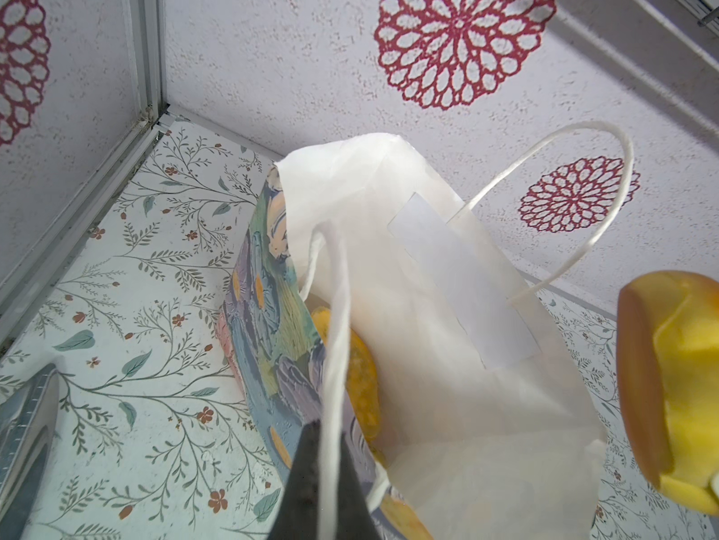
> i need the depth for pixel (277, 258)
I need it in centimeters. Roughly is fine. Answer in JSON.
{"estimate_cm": 14}
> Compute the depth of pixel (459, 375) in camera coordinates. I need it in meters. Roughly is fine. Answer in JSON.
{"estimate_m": 0.24}
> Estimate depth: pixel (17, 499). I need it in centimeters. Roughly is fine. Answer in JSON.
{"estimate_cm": 21}
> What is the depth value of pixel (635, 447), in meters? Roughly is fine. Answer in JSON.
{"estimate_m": 0.14}
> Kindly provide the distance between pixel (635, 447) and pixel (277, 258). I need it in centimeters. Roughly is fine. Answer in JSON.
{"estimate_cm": 17}
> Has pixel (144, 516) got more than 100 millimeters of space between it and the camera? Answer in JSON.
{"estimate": true}
